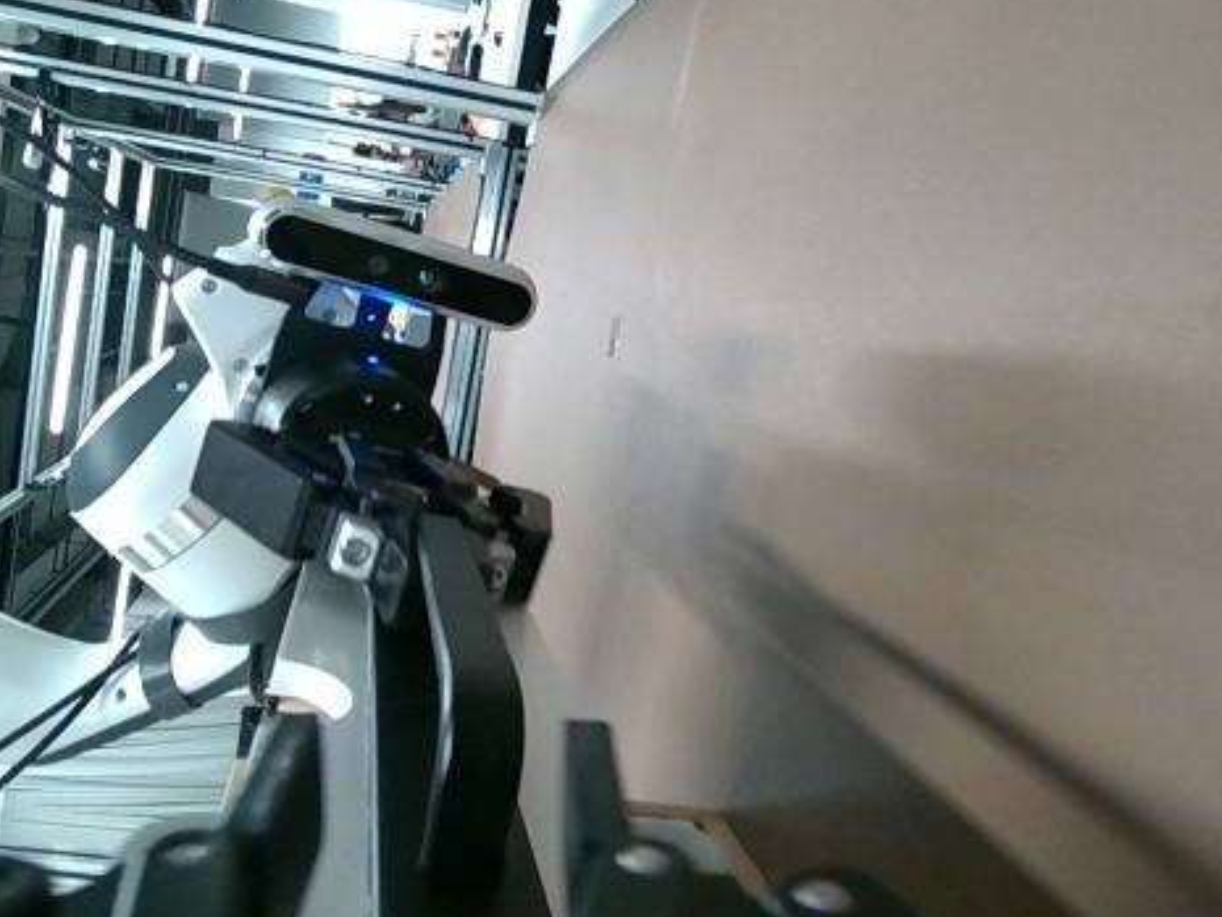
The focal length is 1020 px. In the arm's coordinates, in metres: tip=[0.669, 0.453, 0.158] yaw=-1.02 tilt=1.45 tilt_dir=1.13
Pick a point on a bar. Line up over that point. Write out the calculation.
Bar: at (453, 689)
Spot straight below the gripper: (459, 777)
Error right in the image ≈ 0.006 m
Error up in the image ≈ 0.012 m
Image right, in the arm's axes = (cos(yaw), sin(yaw)) = (cos(-1.02), sin(-1.02)) = (0.523, -0.852)
Image up, in the arm's axes = (-sin(yaw), cos(yaw)) = (0.852, 0.523)
Move = error right × image right + error up × image up = 0.006 × (0.523, -0.852) + 0.012 × (0.852, 0.523) = (0.013, 0.001) m
New position = tip + move = (0.669, 0.453) + (0.013, 0.001) = (0.682, 0.454) m
Length of the move = √(0.013² + 0.001²) = 0.013 m
Lined up already (within 0.02 m)? 0.013 < 0.02, so yes
